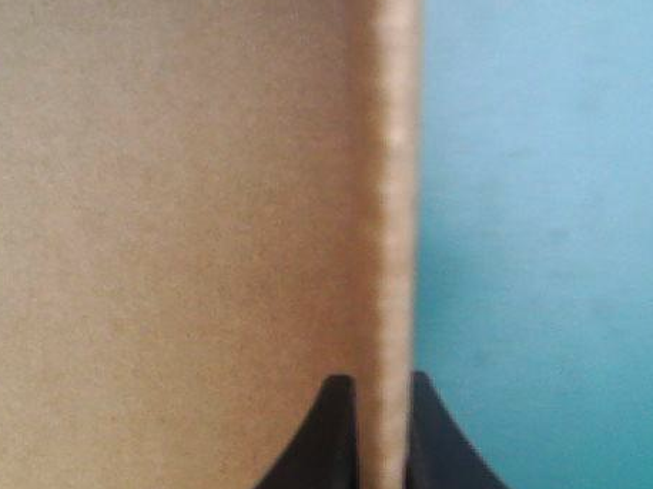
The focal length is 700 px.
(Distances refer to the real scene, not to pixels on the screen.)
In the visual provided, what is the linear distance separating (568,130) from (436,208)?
45 millimetres

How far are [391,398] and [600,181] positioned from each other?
147 mm

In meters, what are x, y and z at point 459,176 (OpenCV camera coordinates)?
(0.040, -0.020, 0.208)

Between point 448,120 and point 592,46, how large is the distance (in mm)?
46

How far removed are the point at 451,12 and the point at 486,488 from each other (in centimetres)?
15.4

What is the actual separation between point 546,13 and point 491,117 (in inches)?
1.30

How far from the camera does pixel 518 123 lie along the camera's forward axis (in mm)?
205

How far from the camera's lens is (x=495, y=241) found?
21.0cm

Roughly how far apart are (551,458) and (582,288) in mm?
55

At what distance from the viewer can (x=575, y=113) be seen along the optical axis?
20.4 centimetres

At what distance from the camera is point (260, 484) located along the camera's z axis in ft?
0.28

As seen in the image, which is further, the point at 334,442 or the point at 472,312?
the point at 472,312

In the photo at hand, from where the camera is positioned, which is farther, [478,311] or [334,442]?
[478,311]

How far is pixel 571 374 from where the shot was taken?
0.705 ft

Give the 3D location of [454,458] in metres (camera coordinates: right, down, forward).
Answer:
(0.016, 0.027, 0.089)

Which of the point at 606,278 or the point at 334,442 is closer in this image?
the point at 334,442

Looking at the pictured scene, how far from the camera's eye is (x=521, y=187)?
0.21 metres

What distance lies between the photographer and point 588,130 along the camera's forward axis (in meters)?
0.20

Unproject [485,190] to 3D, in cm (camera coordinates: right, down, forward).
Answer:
(4.7, -1.6, 20.8)

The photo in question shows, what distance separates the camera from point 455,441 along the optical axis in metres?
0.09

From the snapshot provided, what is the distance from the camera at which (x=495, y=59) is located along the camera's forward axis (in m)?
0.20
